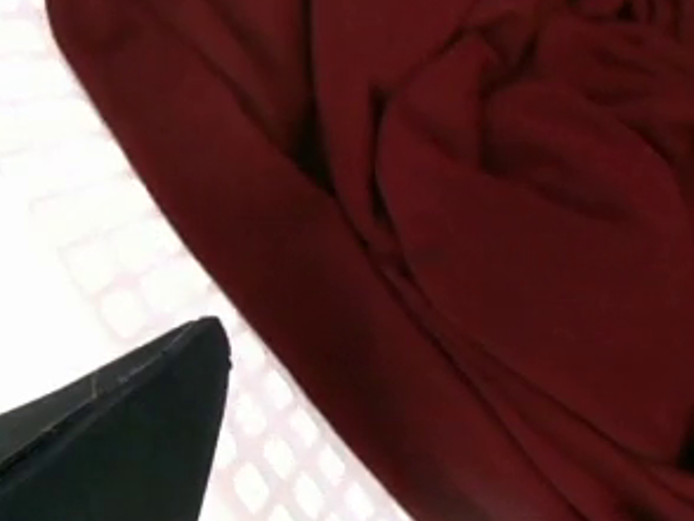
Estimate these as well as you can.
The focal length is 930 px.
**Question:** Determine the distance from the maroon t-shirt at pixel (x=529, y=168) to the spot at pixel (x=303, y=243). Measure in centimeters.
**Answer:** The distance is about 5.3 centimeters.

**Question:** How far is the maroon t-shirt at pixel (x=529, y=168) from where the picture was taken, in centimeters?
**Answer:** It's about 20.3 centimeters away.

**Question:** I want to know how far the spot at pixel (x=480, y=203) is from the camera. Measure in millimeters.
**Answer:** Maybe 202 millimeters.

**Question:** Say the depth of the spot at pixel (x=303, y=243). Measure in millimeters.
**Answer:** About 212 millimeters.

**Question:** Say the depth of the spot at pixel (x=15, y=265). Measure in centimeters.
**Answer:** Depth: 28.4 centimeters.

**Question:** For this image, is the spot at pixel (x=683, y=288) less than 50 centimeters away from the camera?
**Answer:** yes

